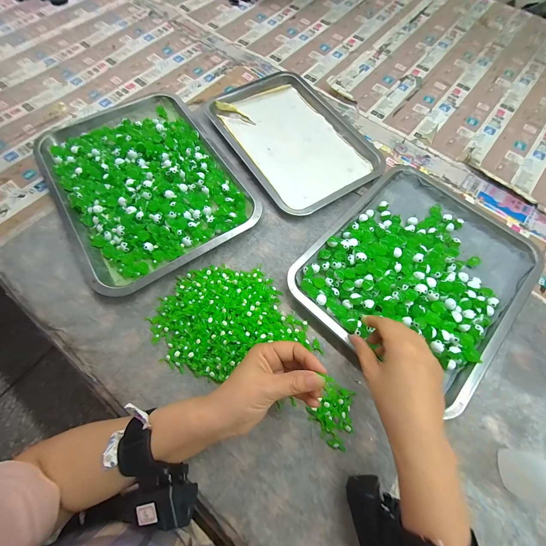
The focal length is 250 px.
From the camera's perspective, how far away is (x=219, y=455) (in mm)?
281

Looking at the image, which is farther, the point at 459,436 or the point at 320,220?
the point at 320,220

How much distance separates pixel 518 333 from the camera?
0.340m

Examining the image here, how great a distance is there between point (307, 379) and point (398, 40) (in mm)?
774

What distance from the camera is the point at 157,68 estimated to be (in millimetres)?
526

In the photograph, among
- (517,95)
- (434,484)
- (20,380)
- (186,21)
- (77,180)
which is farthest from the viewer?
(20,380)

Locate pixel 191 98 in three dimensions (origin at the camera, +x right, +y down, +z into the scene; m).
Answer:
(-0.162, -0.348, 0.496)

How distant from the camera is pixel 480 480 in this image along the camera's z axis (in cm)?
27.9

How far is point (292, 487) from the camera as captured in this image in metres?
0.270

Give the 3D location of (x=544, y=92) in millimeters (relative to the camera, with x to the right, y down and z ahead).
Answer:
(568, -377, 522)

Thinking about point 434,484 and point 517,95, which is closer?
point 434,484

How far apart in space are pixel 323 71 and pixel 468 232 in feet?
1.455

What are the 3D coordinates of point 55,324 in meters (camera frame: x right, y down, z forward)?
(-0.282, 0.067, 0.323)

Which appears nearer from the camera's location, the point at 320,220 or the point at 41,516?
the point at 41,516

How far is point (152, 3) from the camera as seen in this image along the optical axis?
61.1cm

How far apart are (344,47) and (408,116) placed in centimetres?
24.0

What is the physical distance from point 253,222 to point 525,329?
407 millimetres

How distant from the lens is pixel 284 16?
1.986 ft

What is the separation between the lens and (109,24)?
57.4cm

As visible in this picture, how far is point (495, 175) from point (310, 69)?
0.420 m

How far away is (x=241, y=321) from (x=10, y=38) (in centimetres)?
82.2

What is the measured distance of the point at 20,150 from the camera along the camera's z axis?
1.438 ft

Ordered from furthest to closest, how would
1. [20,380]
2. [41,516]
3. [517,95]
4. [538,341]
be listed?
1. [20,380]
2. [517,95]
3. [538,341]
4. [41,516]
